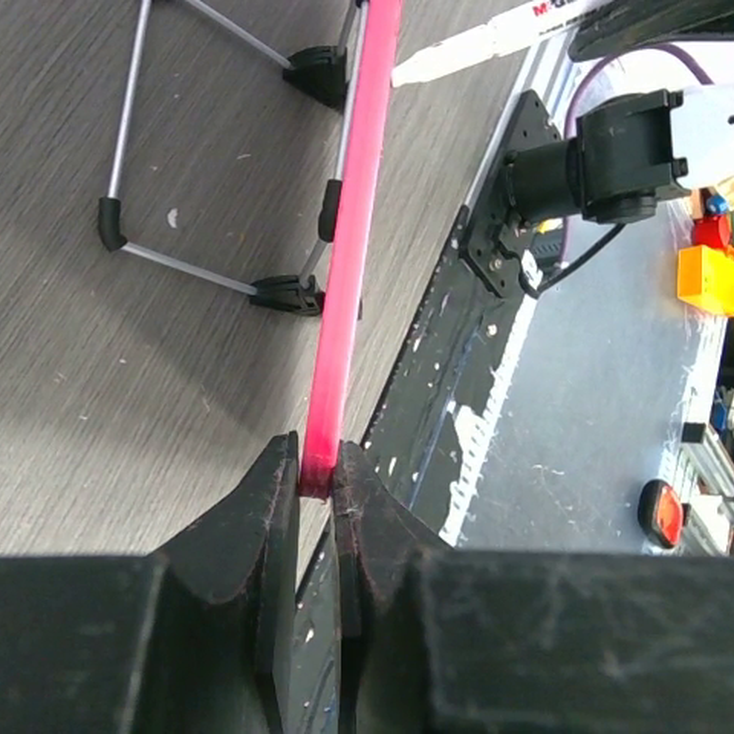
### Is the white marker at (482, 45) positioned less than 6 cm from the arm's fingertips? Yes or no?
No

